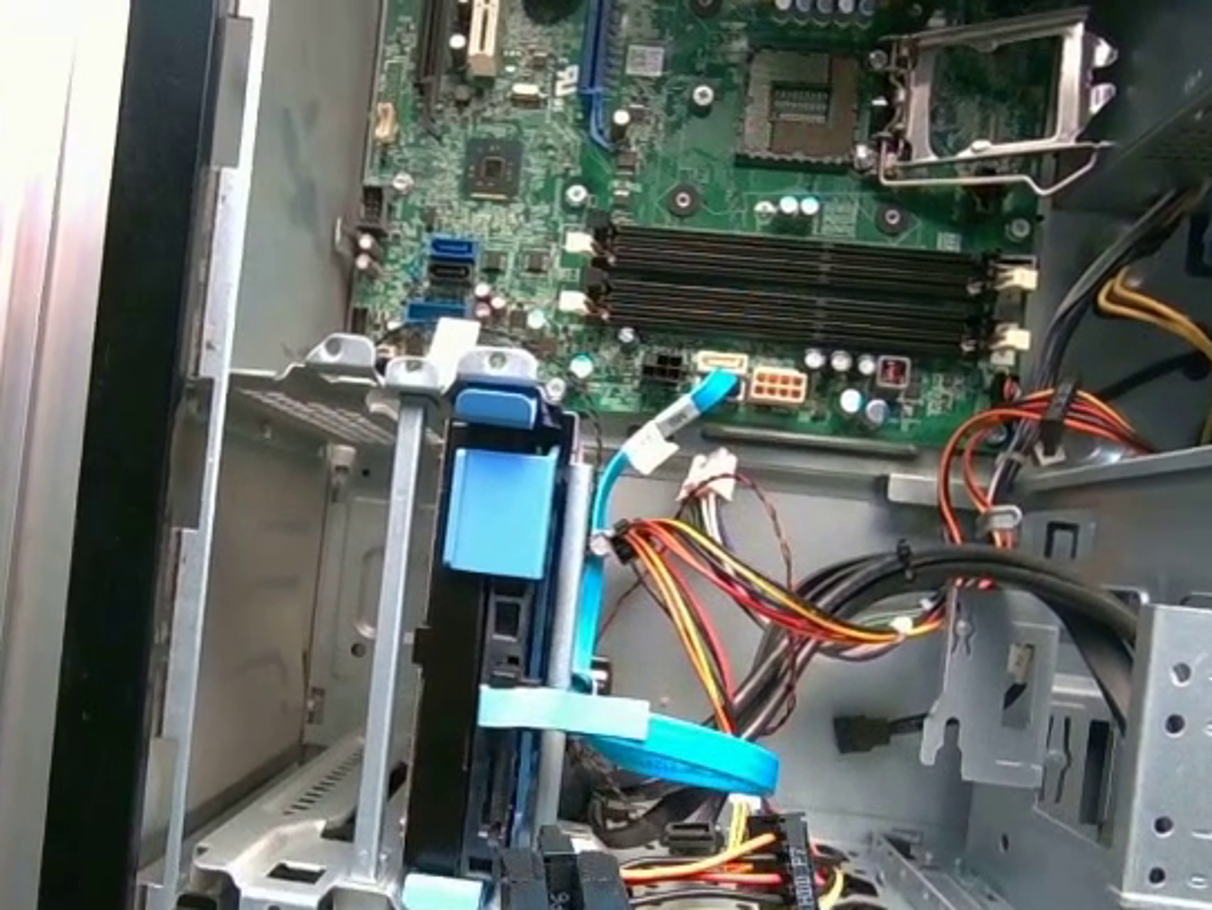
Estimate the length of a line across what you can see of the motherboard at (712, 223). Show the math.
Actual size ≈ 24.1 cm
Edges: (358, 223), (1036, 223)
Size in pixels = 1036 - 358 = 678 px
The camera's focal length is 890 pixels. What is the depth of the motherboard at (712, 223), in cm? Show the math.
Distance from the camera = focal length · actual size / size in pixels = 890 · 24.1 / 678 = 31.6 cm
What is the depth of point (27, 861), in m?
0.369
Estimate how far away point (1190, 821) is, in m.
0.170
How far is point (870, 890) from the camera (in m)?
0.283
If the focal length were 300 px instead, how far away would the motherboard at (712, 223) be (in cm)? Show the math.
Distance from the camera = focal length · actual size / size in pixels = 300 · 24.1 / 678 = 10.7 cm
